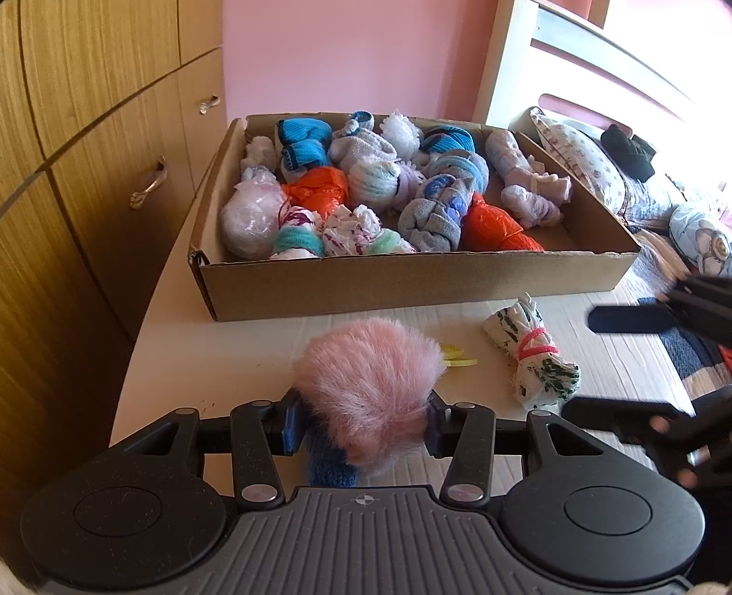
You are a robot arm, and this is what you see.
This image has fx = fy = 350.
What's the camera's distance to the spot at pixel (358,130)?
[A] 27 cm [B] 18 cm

A

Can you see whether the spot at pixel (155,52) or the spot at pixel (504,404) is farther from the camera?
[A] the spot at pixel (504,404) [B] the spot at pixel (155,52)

B

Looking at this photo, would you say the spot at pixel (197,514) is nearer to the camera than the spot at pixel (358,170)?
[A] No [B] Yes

B

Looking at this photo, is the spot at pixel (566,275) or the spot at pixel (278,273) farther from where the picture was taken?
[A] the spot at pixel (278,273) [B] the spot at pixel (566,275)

B

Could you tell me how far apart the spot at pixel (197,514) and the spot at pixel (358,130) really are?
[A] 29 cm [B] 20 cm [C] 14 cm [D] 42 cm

A

